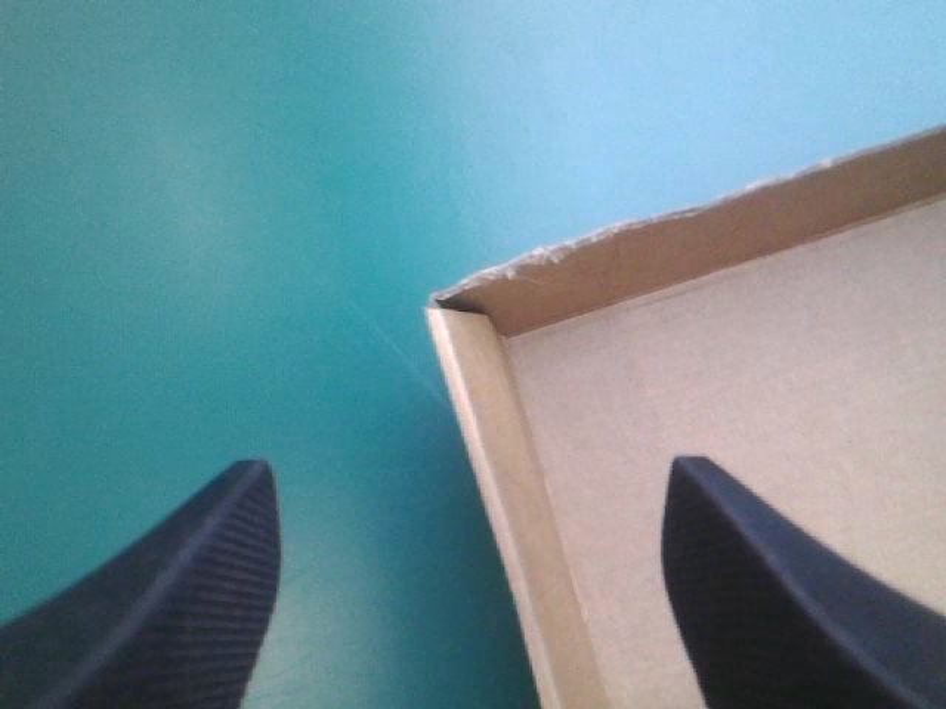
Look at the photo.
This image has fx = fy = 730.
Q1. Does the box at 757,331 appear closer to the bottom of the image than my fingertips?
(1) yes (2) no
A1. 2

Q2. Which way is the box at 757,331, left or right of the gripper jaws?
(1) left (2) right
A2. 2

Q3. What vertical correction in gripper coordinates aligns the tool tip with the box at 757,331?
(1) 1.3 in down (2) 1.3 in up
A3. 1

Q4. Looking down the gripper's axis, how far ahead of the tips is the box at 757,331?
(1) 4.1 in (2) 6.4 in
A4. 2

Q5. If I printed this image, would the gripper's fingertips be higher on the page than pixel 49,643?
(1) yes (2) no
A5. 1

